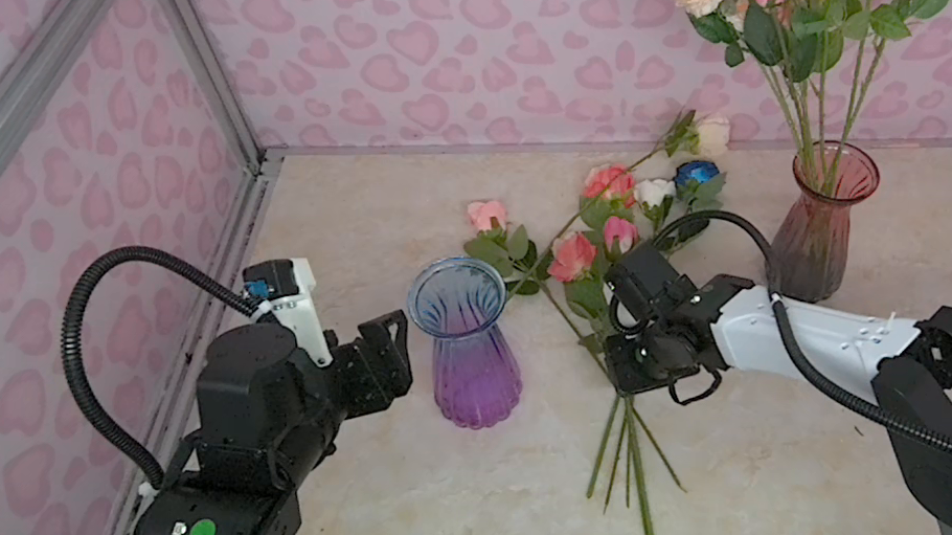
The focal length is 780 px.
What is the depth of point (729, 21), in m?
0.835
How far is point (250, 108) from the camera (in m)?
1.207
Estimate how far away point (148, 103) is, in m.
1.010
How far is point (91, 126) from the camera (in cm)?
90.2
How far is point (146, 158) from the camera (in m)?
1.010
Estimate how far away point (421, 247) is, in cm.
112.1
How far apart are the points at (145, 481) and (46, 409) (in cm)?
41.1
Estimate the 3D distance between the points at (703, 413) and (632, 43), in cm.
52.3
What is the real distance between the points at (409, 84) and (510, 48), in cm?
16.8
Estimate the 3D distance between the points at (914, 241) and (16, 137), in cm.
107.6
